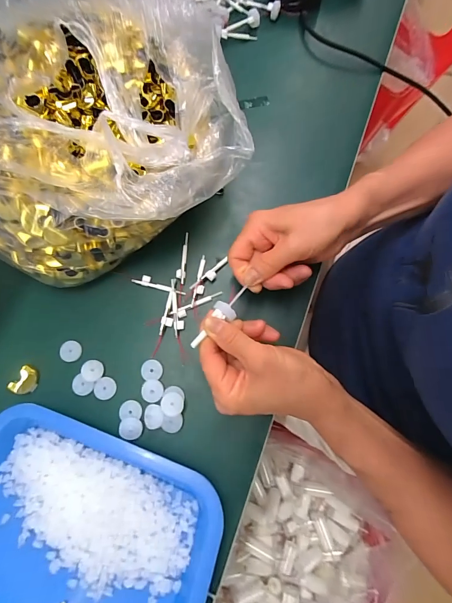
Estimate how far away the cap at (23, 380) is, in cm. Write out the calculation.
Endpoints: (34, 368), (14, 394)
Real size: about 3.3 cm
Apparent size = sqrt((34 - 14)^2 + (394 - 368)^2) = 33 px
Focal length: about 330 px
Distance from the camera = focal length * real size / apparent size = 330 * 3.3 / 33 = 33.0 cm
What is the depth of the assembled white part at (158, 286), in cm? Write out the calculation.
Endpoints: (131, 279), (185, 294)
Real size: about 6.0 cm
Apparent size = sqrt((185 - 131)^2 + (294 - 279)^2) = 56 px
Distance from the camera = focal length * real size / apparent size = 330 * 6.0 / 56 = 35.4 cm
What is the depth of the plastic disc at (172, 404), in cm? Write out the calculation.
Endpoints: (172, 391), (172, 417)
Real size: about 2.4 cm
Apparent size = 417 - 391 = 26 px
Distance from the camera = focal length * real size / apparent size = 330 * 2.4 / 26 = 30.5 cm
